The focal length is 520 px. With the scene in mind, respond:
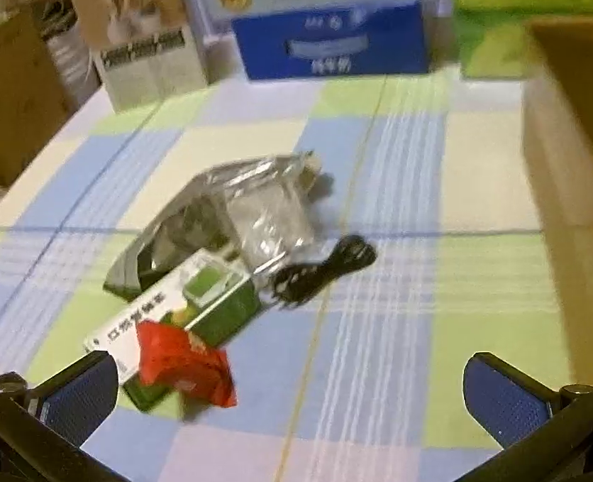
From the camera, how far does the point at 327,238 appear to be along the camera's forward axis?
0.415 metres

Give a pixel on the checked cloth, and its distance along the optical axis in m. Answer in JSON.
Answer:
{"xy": [364, 342], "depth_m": 0.335}

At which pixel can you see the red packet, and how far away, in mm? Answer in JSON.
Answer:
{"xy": [186, 367], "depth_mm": 295}

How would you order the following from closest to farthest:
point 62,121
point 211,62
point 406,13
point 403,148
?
1. point 403,148
2. point 406,13
3. point 211,62
4. point 62,121

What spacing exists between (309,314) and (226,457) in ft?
0.382

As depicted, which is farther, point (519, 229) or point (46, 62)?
point (46, 62)

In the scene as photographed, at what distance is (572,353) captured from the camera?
0.907ft

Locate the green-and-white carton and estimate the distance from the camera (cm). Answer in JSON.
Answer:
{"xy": [186, 321], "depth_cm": 33.6}

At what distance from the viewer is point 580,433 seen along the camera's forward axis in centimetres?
7.2

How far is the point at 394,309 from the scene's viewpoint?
350 millimetres

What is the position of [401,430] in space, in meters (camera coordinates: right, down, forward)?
(0.059, 0.106, 0.282)

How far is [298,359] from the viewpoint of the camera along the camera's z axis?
335 millimetres

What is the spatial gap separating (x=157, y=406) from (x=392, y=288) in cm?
17.7

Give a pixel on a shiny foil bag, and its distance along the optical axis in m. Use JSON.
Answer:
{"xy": [222, 207], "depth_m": 0.393}

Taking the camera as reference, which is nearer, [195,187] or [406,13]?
[195,187]

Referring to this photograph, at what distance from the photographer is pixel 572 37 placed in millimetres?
346

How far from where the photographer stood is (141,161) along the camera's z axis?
22.07 inches

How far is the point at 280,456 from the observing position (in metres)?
0.283

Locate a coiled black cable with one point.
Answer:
(328, 271)

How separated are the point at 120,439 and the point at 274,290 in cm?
14.7

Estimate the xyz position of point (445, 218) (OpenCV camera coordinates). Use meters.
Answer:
(0.116, -0.017, 0.403)

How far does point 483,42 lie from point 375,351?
36.7 centimetres
